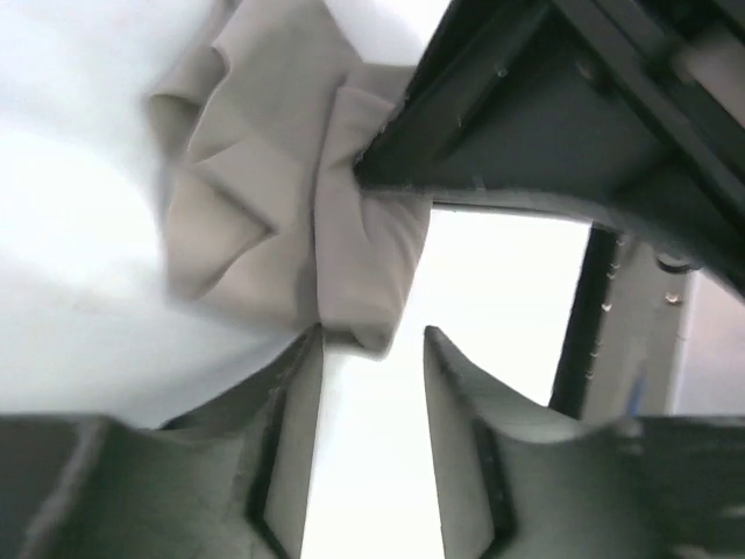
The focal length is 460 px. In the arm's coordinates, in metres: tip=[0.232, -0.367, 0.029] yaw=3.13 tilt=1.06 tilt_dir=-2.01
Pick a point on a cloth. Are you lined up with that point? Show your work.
Cloth: pixel (264, 115)
Where the gripper would land if lowered straight down: (359, 335)
Gap right in the picture ≈ -0.030 m
Gap up in the picture ≈ 0.072 m
Picture right, in the arm's axes = (cos(yaw), sin(yaw)) = (cos(3.13), sin(3.13)) = (-1.000, 0.012)
Picture up, in the arm's axes = (-sin(yaw), cos(yaw)) = (-0.012, -1.000)
Move = gap right × picture right + gap up × picture up = -0.030 × (-1.000, 0.012) + 0.072 × (-0.012, -1.000) = (0.029, -0.072) m
Target = tip + move = (0.232, -0.367) + (0.029, -0.072) = (0.261, -0.439) m
Length of the move = √(0.029² + (-0.072)²) = 0.078 m
Lined up (within 0.02 m)? 0.078 ≥ 0.02, so no
